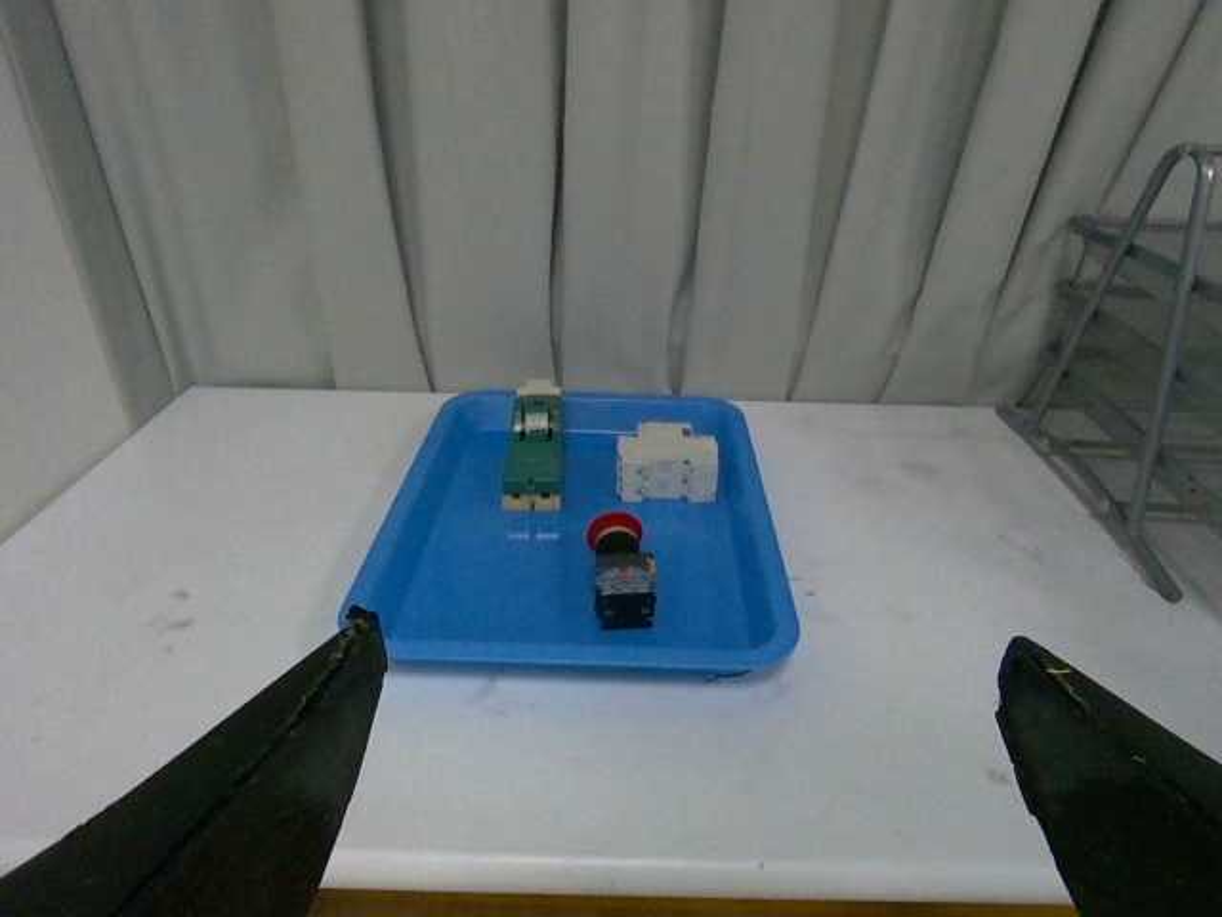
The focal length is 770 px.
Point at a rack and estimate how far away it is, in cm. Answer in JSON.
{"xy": [1121, 409], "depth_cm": 59.2}
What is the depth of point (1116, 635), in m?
0.475
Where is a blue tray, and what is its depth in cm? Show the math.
Location: (472, 581)
Opposite edges: (382, 524), (773, 538)
Span in the image = √((773 − 382)² + (538 − 524)²) = 391 px
Actual span ≈ 26.0 cm
Depth = focal length × actual span ÷ span in the image = 770 × 26.0 ÷ 391 = 51.2 cm
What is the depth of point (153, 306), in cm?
69.3
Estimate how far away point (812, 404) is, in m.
0.742
